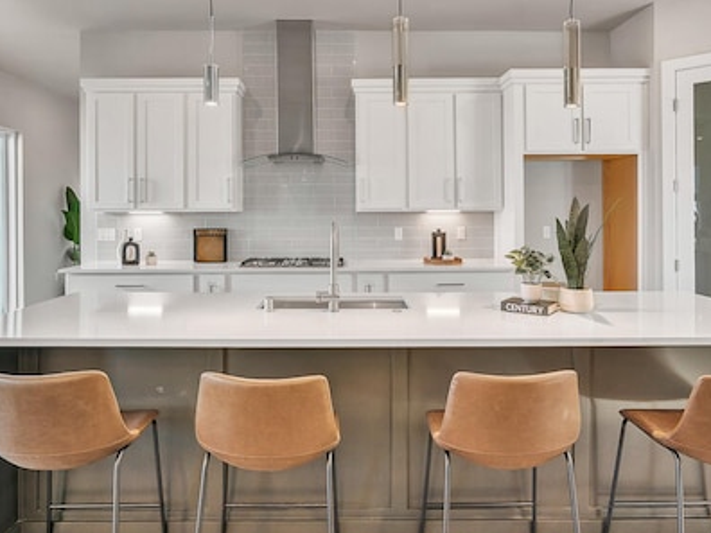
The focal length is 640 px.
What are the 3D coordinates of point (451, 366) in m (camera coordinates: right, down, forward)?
(0.37, 0.39, 2.48)

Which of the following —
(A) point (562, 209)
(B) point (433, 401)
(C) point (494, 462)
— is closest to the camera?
(C) point (494, 462)

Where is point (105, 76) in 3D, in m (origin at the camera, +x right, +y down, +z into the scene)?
(-2.08, -1.58, 5.30)

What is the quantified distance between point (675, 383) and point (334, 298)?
1.43m

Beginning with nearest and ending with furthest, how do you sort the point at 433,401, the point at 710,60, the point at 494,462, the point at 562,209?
the point at 494,462
the point at 433,401
the point at 710,60
the point at 562,209

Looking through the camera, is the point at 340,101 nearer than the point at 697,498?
No

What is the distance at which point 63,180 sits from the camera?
8.22 m

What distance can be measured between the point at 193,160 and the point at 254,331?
3.05 metres

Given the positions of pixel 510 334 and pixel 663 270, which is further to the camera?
pixel 663 270

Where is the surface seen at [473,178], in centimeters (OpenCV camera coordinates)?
(92, -69, 500)

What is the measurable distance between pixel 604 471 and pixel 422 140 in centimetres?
307

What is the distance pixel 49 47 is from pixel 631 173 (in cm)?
516

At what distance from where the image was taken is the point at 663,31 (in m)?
4.62

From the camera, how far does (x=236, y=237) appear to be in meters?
5.34

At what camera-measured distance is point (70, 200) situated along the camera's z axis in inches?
320

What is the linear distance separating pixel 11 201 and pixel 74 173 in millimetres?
1547

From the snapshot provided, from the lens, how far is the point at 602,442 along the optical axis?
2.51 metres

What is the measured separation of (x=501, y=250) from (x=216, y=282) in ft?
7.41

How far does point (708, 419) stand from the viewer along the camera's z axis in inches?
80.4

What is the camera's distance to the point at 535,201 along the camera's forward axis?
5258 mm

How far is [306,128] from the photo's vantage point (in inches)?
199

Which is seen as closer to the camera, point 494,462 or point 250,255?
point 494,462

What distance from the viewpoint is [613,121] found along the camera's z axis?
4718mm
